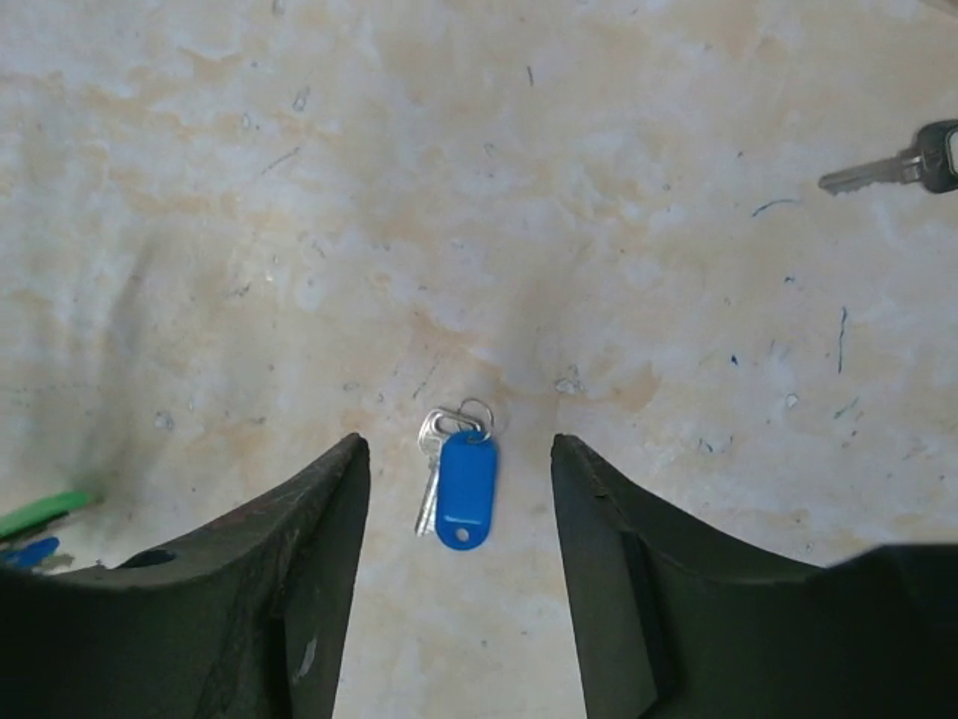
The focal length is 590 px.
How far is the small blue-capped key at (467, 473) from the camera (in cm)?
23.8
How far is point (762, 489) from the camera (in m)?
0.222
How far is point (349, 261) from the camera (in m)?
0.235
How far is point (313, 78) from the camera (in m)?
0.232
